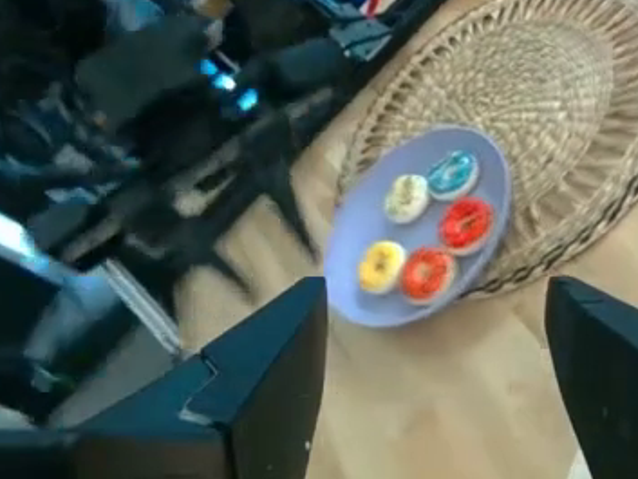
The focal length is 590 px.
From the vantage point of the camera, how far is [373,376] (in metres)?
0.49

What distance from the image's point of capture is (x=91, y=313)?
87.9 cm

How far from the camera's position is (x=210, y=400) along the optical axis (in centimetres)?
6.5

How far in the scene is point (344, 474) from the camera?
459 mm

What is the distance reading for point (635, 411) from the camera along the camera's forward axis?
2.85 inches

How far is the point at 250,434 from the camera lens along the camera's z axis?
0.217 feet

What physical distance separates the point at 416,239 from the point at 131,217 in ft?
0.91

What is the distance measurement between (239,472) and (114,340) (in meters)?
0.86

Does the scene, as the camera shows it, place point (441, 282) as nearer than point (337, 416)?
Yes

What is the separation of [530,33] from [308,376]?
1.860 ft

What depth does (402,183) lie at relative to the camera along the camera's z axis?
545mm

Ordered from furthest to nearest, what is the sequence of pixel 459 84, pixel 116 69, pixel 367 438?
1. pixel 459 84
2. pixel 367 438
3. pixel 116 69

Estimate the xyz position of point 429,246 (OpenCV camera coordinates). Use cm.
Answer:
(9.6, 0.6, 50.1)

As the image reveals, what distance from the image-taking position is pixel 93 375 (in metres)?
0.87

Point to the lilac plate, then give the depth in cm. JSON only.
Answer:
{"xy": [360, 293], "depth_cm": 53.0}

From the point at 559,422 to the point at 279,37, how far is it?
483 mm

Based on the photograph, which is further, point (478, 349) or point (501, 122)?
point (501, 122)

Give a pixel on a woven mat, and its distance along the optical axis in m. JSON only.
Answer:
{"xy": [541, 103], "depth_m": 0.499}

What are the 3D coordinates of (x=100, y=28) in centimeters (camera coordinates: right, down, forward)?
(-11.4, -11.2, 31.8)
